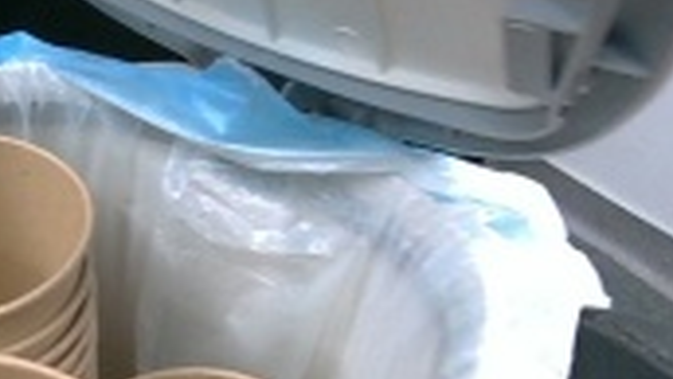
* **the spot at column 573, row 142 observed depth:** 18.4cm
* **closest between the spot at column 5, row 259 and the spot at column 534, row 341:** The spot at column 534, row 341
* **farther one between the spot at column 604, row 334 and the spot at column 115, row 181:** The spot at column 115, row 181
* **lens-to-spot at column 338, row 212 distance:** 22.4cm
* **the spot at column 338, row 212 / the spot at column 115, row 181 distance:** 7.6cm
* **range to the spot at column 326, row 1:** 20.0cm
